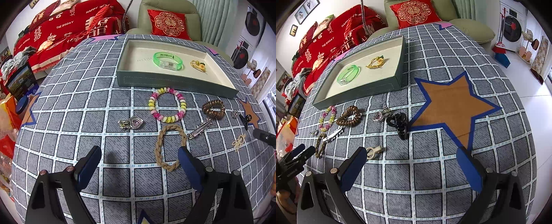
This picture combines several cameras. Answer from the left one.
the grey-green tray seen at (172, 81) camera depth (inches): 6.9
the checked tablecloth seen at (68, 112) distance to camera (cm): 15.6
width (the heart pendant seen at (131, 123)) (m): 0.015
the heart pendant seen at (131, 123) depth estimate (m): 0.148
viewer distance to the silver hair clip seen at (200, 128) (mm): 144
